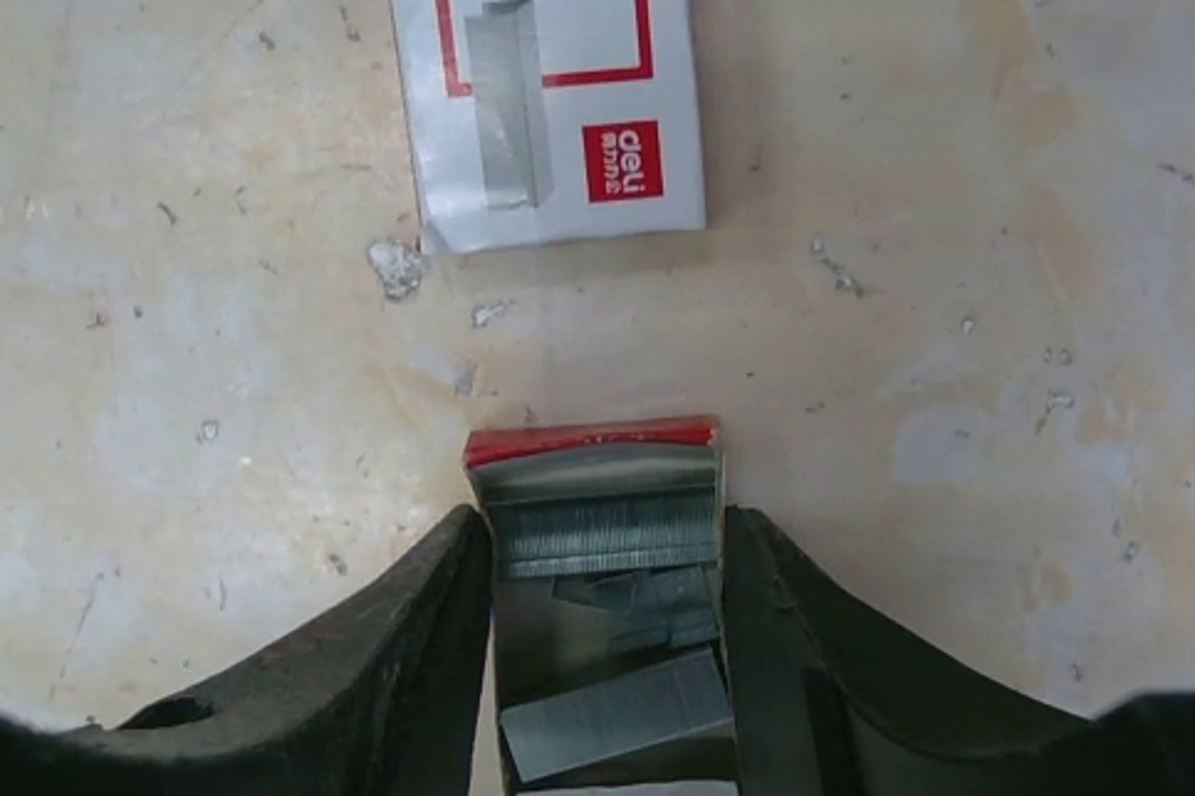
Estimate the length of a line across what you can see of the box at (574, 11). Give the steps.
Physical size ≈ 3.7 cm
Opposite edges: (397, 24), (686, 3)
Size in the image = √((686 - 397)² + (24 - 3)²) = 290 px
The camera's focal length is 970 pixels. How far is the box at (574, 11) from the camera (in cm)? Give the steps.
Depth = focal length × physical size / size in the image = 970 × 3.7 / 290 = 12.4 cm
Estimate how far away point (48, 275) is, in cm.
14.2
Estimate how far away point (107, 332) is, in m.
0.144
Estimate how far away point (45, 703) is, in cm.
15.8
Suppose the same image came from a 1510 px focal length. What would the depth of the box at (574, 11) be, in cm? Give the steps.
Depth = focal length × physical size / size in the image = 1510 × 3.7 / 290 = 19.3 cm
